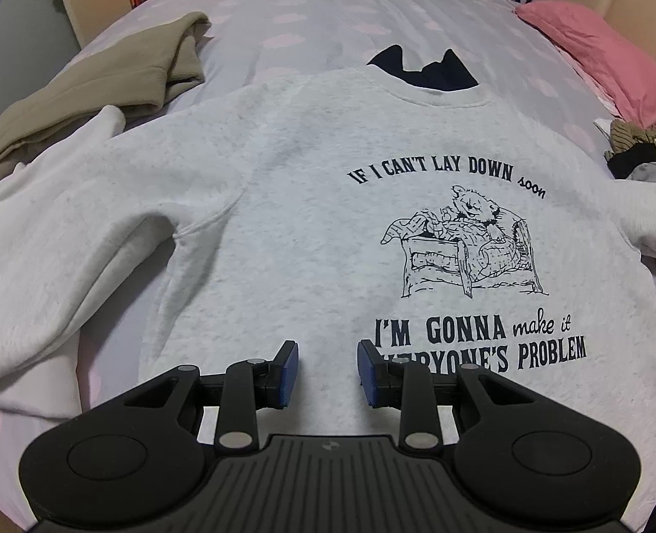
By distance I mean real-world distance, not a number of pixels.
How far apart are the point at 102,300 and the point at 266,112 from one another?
0.739 feet

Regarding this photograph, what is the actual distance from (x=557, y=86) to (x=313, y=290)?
62.9cm

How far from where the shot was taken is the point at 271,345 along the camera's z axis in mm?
196

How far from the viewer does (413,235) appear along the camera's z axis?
0.778 feet

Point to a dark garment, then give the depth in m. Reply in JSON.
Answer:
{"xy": [422, 75], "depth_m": 0.326}

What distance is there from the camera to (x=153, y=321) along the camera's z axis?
20.1cm

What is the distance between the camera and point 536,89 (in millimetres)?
396

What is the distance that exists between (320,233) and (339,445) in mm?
185

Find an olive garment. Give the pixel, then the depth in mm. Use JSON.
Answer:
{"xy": [94, 95], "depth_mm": 265}

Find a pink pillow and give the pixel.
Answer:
(590, 60)

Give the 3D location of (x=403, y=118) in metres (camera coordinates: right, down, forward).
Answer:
(0.075, -0.150, 0.290)

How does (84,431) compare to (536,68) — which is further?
(536,68)

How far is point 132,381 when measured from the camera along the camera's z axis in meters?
0.19

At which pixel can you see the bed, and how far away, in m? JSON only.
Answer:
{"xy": [294, 27], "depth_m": 0.438}

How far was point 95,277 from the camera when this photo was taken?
0.617 feet

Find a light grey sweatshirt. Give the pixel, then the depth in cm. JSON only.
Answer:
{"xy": [285, 226], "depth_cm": 23.5}

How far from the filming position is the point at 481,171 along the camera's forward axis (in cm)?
27.2

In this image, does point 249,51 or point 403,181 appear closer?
point 403,181

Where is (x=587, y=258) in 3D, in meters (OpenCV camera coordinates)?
(0.261, -0.010, 0.239)

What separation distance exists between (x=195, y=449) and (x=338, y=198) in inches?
8.60

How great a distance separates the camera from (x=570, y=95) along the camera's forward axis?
41.6 centimetres

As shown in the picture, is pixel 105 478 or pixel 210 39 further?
pixel 210 39
